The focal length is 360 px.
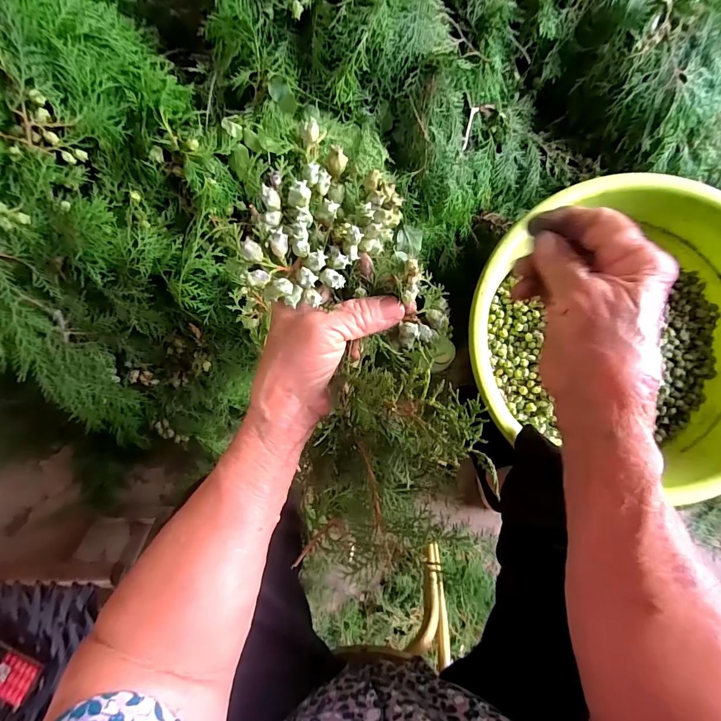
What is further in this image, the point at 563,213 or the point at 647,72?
the point at 647,72

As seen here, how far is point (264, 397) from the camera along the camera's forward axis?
21.7cm

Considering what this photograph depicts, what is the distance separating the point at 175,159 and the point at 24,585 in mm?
580

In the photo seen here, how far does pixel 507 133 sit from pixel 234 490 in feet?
2.103

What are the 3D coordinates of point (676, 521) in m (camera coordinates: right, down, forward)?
(0.166, 0.084, 0.191)

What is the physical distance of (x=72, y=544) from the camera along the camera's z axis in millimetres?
680

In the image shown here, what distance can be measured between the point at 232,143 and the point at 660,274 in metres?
0.450

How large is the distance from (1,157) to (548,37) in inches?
29.03

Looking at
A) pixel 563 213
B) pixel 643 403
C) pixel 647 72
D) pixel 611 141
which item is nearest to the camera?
pixel 643 403

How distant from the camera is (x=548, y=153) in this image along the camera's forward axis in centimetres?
60.3

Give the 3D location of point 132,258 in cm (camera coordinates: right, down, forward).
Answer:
(-27.6, -12.4, 43.9)

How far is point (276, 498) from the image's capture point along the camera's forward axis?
24.2 centimetres

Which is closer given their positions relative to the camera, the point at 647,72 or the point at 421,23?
the point at 421,23

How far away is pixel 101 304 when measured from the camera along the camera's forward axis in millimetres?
490

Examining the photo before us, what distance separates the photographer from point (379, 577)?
2.166ft

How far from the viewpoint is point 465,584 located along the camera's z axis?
0.643m

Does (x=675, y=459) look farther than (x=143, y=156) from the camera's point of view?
Yes

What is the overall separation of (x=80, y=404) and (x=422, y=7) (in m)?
0.661

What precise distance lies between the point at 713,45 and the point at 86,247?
88.8 cm

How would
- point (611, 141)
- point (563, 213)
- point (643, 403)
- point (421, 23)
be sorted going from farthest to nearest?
point (611, 141) → point (421, 23) → point (563, 213) → point (643, 403)

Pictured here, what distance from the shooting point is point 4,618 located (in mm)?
474

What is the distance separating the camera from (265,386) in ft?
0.710

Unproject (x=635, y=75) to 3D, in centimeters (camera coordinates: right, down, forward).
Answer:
(39.3, -40.7, 51.8)
